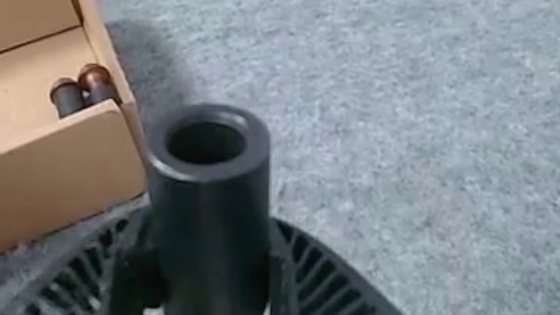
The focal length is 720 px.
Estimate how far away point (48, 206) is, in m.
0.366
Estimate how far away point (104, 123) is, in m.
0.347
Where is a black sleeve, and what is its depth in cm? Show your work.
Location: (206, 194)
Edge pixels: (152, 223), (270, 220)
Apparent size = √((270 - 152)² + (223 - 220)²) = 118 px
Physical size ≈ 1.9 cm
Depth = focal length × physical size / apparent size = 720 × 1.9 / 118 = 11.6 cm
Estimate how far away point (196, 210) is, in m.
0.111
